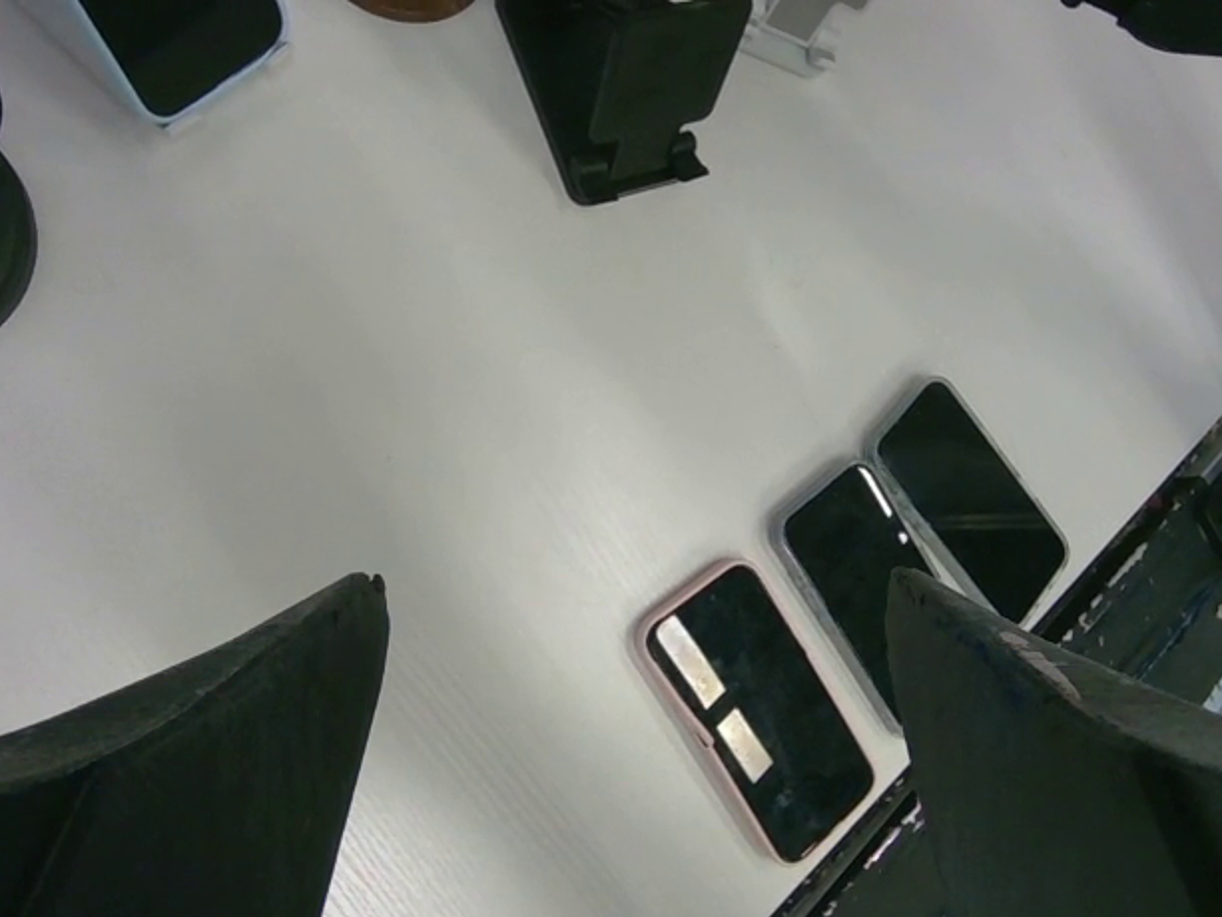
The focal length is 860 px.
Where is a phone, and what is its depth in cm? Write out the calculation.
Location: (720, 648)
Endpoints: (683, 591), (836, 827)
Size in the image = sqrt((836 - 683)**2 + (827 - 591)**2) = 281 px
Actual size ~ 15.0 cm
Depth = focal length * actual size / size in the image = 860 * 15.0 / 281 = 45.9 cm
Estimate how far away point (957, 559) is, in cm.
49.4
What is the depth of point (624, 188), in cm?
43.0
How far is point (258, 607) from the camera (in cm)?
36.0
